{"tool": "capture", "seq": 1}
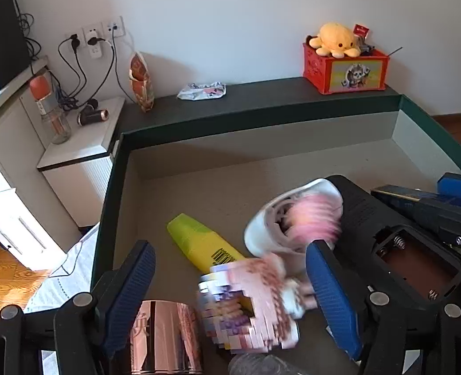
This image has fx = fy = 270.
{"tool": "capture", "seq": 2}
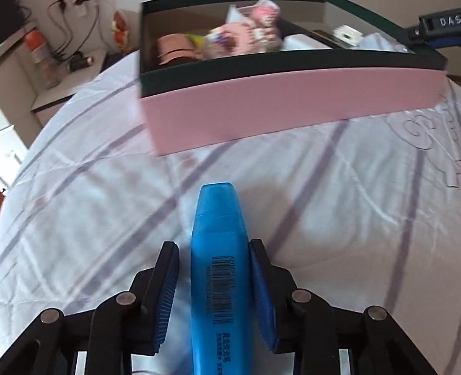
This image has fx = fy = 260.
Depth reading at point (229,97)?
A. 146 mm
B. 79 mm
A
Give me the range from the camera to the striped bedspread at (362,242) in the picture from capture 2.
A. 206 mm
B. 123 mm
B
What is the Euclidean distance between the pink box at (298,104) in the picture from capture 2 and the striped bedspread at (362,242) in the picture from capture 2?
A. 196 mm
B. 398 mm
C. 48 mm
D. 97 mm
D
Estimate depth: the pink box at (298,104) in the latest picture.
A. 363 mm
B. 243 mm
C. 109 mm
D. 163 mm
D
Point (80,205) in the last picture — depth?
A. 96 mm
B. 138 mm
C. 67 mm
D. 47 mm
B
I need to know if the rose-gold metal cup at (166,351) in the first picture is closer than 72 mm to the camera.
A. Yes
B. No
B
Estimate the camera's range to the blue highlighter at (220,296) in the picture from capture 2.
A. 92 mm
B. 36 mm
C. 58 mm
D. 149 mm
A
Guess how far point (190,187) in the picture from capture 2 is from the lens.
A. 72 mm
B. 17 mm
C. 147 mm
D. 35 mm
C
